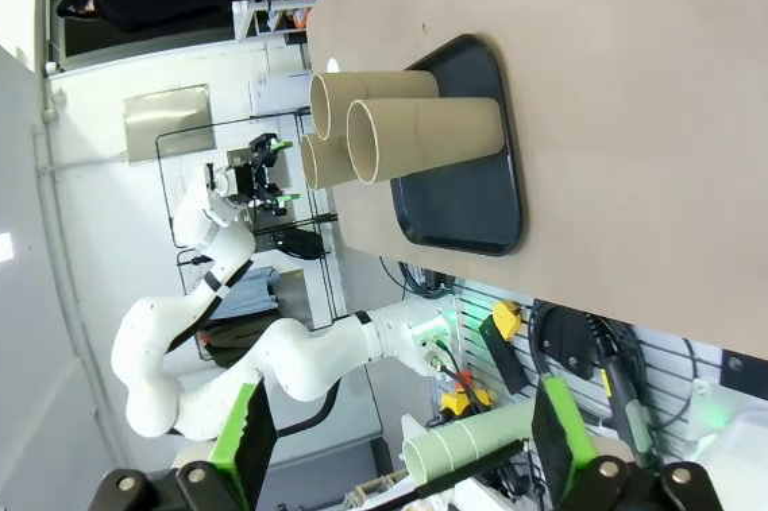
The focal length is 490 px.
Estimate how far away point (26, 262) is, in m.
2.847
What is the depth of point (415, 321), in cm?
104.3
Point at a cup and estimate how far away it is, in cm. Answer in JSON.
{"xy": [400, 138], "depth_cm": 45.6}
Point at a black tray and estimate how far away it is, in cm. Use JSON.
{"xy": [463, 208], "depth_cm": 64.4}
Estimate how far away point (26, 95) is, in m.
3.061
